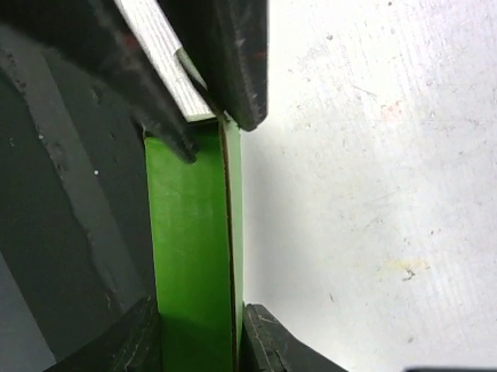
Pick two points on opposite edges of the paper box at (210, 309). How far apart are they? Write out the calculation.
Actual size ≈ 2.2 cm
Edges: (160, 311), (243, 309)
Size in the image = √((243 − 160)² + (311 − 309)²) = 83 px
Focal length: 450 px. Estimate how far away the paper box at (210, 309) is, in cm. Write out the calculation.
Distance from the camera = focal length × actual size ÷ size in the image = 450 × 2.2 ÷ 83 = 11.9 cm
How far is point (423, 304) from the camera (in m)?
0.280
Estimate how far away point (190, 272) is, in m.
0.119
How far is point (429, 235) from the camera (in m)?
0.268
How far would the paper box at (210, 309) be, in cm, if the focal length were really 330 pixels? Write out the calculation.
Distance from the camera = focal length × actual size ÷ size in the image = 330 × 2.2 ÷ 83 = 8.7 cm
